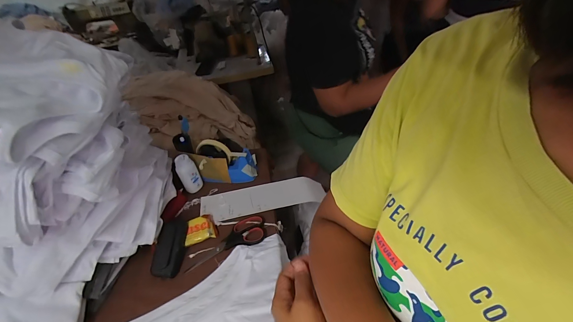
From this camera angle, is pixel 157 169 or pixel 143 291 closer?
pixel 143 291

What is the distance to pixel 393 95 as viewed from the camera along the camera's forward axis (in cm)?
24.3

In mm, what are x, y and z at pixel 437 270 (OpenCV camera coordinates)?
(109, 78, 192)

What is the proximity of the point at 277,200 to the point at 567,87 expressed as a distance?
0.529m

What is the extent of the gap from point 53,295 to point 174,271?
0.588 feet

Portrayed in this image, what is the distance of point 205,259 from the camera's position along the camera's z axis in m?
0.536

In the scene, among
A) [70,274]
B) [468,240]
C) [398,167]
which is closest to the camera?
[468,240]

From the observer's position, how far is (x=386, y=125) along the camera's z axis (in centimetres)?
24.4

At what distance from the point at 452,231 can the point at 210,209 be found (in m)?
0.528

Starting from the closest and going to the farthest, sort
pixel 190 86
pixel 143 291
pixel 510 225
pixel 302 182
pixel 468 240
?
1. pixel 510 225
2. pixel 468 240
3. pixel 143 291
4. pixel 302 182
5. pixel 190 86

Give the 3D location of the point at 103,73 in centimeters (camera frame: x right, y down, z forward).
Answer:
(-24.1, -11.5, 35.2)

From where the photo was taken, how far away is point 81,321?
1.478 feet

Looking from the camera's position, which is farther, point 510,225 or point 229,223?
point 229,223

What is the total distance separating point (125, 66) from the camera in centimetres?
39.2

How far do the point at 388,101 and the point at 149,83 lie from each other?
2.509 feet

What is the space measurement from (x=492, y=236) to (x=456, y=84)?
10.9cm

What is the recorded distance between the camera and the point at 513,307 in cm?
15.1

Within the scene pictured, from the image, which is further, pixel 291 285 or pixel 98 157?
pixel 98 157

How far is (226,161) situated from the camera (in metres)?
0.656

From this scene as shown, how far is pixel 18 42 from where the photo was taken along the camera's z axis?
1.216 ft

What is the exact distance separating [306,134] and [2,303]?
0.842m

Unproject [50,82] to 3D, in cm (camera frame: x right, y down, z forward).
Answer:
(-30.0, -10.0, 34.0)

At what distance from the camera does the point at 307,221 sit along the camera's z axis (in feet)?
3.035
